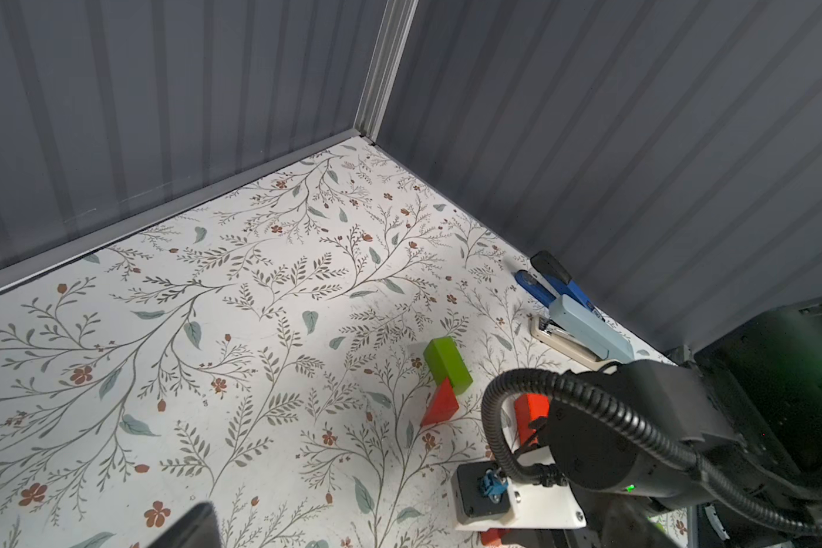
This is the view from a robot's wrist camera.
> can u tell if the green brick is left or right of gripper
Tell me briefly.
Easy: right.
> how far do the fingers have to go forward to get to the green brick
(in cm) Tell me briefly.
The green brick is 31.3 cm ahead.
